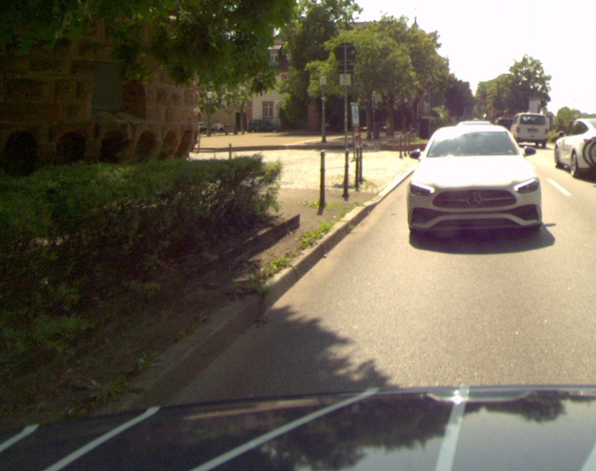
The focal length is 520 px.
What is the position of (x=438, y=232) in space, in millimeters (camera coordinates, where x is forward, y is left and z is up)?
(6385, -1738, -17)

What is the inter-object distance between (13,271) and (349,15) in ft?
173

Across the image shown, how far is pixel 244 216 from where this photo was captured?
615cm

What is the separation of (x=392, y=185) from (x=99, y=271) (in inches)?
362

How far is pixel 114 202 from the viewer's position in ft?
14.1

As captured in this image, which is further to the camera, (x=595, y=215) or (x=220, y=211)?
(x=595, y=215)

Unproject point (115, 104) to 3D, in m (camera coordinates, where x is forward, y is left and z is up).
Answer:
(12.05, 3.54, 2.77)

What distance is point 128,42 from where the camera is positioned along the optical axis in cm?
293

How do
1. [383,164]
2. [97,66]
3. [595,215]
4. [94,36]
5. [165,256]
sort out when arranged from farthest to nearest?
[383,164], [97,66], [595,215], [165,256], [94,36]

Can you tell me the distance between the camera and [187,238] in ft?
17.0

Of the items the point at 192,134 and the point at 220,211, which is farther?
the point at 192,134

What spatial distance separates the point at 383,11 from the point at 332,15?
16.9 m

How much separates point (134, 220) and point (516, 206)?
13.6 ft

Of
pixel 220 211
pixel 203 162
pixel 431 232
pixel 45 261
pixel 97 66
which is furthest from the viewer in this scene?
pixel 203 162

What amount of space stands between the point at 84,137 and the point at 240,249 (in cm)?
651

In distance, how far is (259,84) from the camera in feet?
29.5

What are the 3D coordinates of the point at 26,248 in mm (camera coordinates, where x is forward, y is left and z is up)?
(3554, 1398, -18)

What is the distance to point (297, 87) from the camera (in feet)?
161

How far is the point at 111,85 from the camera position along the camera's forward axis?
11985mm

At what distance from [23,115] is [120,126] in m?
1.59

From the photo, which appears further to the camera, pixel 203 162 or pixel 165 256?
pixel 203 162

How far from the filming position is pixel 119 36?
9.71 ft

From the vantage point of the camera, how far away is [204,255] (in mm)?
5657
